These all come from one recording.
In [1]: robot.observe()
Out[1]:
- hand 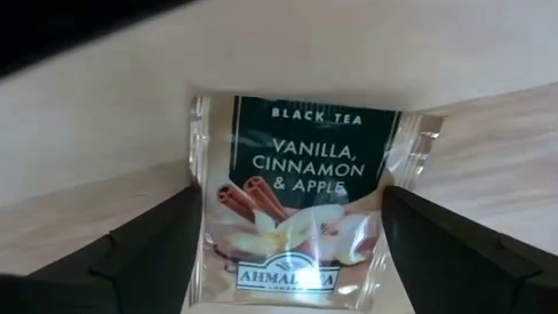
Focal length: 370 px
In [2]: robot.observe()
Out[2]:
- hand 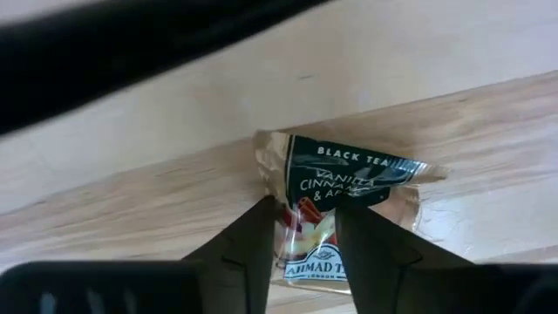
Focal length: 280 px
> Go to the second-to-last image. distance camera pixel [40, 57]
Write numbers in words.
seventy-nine millimetres
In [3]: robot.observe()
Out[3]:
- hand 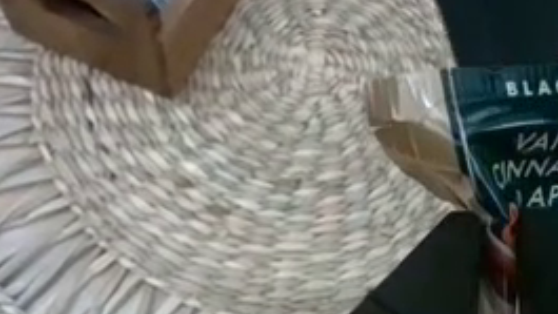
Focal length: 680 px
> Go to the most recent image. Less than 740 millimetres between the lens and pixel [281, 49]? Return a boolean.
true
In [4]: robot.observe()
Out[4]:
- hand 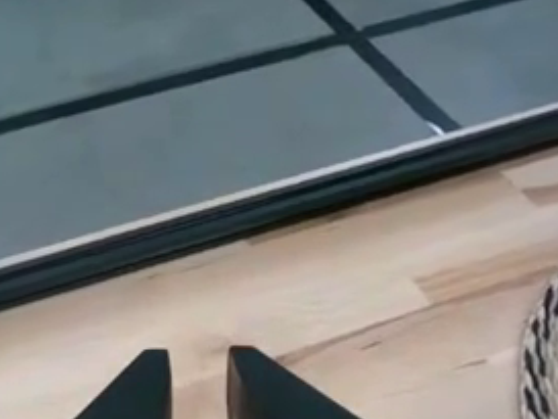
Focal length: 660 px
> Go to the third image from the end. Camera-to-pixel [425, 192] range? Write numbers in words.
ninety-four millimetres
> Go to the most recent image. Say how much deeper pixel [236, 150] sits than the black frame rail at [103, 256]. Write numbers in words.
one thousand four hundred sixty millimetres
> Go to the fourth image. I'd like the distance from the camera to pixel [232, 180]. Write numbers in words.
one thousand seven hundred ninety-five millimetres
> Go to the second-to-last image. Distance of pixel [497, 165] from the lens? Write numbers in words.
one hundred three millimetres
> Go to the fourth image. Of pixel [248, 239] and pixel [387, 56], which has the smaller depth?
pixel [248, 239]
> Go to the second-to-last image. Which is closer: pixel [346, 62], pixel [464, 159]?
pixel [464, 159]
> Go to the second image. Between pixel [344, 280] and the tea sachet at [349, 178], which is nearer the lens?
the tea sachet at [349, 178]
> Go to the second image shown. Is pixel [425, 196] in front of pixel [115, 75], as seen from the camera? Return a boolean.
false
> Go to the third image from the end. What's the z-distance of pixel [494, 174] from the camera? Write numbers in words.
ninety-three millimetres
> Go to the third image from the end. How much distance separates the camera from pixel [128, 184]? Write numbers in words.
eighty-eight millimetres
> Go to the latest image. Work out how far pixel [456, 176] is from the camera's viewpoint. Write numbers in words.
five hundred twenty-seven millimetres
